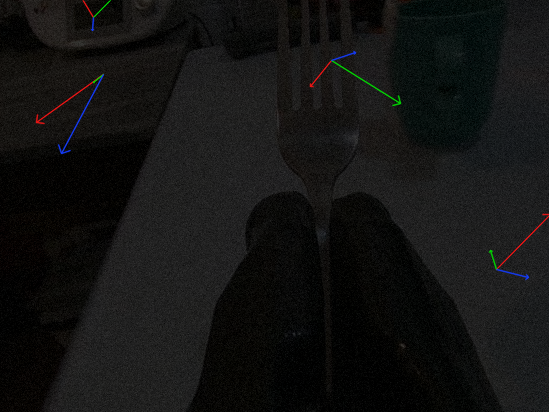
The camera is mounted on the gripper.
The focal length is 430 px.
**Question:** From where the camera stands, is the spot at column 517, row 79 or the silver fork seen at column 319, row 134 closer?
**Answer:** The silver fork seen at column 319, row 134

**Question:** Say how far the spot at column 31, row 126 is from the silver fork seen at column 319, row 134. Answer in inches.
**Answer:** Roughly 18.1 in

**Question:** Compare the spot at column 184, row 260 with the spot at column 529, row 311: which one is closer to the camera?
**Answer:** The spot at column 529, row 311

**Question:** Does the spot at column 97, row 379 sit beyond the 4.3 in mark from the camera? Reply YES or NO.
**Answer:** YES

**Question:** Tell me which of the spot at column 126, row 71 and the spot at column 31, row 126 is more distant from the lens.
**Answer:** The spot at column 126, row 71

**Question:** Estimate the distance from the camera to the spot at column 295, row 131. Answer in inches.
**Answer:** Roughly 4.6 in

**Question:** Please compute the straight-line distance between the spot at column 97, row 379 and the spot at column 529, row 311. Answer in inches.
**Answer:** Roughly 7.4 in

